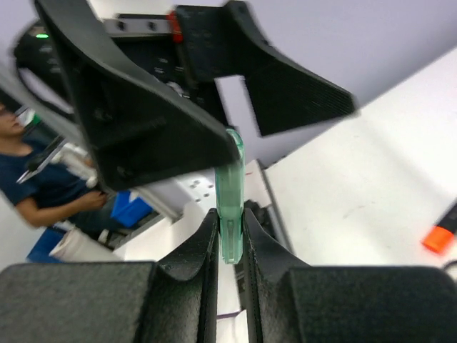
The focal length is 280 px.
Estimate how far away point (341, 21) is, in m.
0.614
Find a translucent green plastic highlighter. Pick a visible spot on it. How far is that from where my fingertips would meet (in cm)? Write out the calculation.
Where the fingertips would meet: at (231, 209), depth ≈ 14.9 cm
Translucent green plastic highlighter: at (230, 174), depth ≈ 11.6 cm
Ahead = object depth − fingertip depth = 11.6 − 14.9 = -3.3 cm
Right of the fingertips ≈ 0.0 cm
Down from the fingertips ≈ -1.8 cm
Distance = √(ahead² + right² + down²) = √((-3.3)² + 0.0² + (-1.8)²) = 3.8 cm
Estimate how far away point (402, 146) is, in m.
0.541
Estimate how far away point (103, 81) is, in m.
0.128
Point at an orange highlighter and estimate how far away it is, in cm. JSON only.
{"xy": [440, 237], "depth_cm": 38.9}
